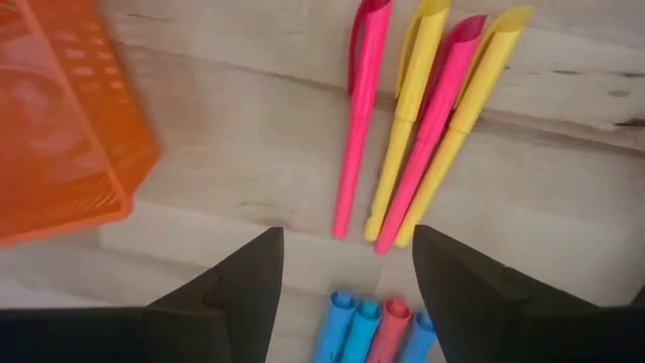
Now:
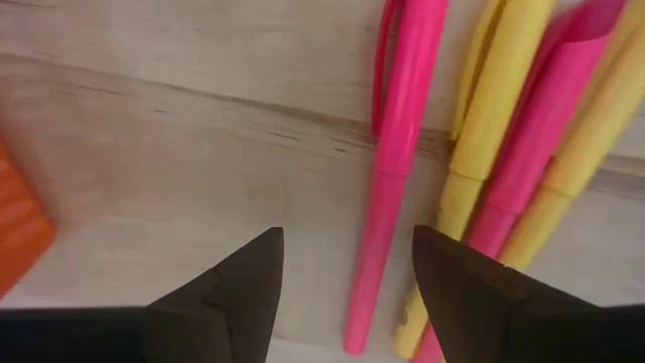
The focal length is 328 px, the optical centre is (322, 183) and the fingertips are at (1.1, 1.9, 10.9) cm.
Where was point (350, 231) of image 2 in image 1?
[337, 154]
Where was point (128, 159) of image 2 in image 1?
[206, 110]
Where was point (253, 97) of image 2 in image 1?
[280, 72]
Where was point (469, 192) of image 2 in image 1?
[405, 129]
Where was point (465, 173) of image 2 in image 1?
[403, 118]
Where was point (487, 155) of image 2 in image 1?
[415, 107]
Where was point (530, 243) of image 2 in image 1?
[444, 162]
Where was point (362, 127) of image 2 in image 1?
[343, 90]
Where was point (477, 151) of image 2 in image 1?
[409, 105]
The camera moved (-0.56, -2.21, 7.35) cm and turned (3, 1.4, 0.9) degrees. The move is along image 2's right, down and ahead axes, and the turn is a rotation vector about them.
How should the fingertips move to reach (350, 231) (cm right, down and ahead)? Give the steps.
Match in image 1: (337, 154)
Lens distortion: small
With the camera's turn undone = (337, 154) rotated by (-3, -1.4, -0.9) degrees = (329, 171)
Parallax in y = 171 - 231 = -60 px
Pixels from centre = 171 - 183 = -12 px
Depth = (focal length * move down - pixels from centre * move ahead) / parallax = (328 * (-2.21) - (-12) * 7.35) / (-60) = (-724.88 - (-88.2)) / (-60) = -636.68 / (-60) = 10.6 cm
Right of the camera = (x - centre x) * depth / focal length = (350 - 322) * 10.6 / 328 = 0.9 cm
Down from the camera = (y - centre y) * depth / focal length = (231 - 183) * 10.6 / 328 = 1.6 cm
From the fingertips = (right, down, depth) - fingertips = (0.9, 1.6, 10.6) - (1.1, 1.9, 10.9) = (-0.2, -0.3, -0.3) cm
Between the fingers? yes
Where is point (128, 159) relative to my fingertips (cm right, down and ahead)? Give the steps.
Match in image 1: (206, 110)
Lens distortion: small
With the camera's turn undone = (206, 110) rotated by (-3, -1.4, -0.9) degrees = (197, 129)
Parallax in x = 197 - 128 = 69 px
Pixels from centre = 197 - 322 = -125 px
Depth = (focal length * move right - pixels from centre * move ahead) / parallax = (328 * (-0.56) - (-125) * 7.35) / 69 = (-183.68 - (-918.75)) / 69 = 735.07 / 69 = 10.7 cm
Right of the camera = (x - centre x) * depth / focal length = (128 - 322) * 10.7 / 328 = -6.3 cm
Down from the camera = (y - centre y) * depth / focal length = (159 - 183) * 10.7 / 328 = -0.8 cm
From the fingertips = (right, down, depth) - fingertips = (-6.3, -0.8, 10.7) - (1.1, 1.9, 10.9) = (-7.4, -2.7, -0.2) cm
Between the fingers? no
